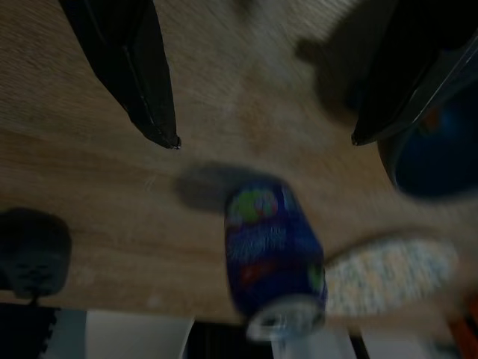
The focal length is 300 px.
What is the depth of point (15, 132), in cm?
21.5
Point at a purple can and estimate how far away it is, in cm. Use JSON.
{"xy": [274, 253], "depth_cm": 20.8}
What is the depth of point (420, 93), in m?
0.07
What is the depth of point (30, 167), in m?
0.24
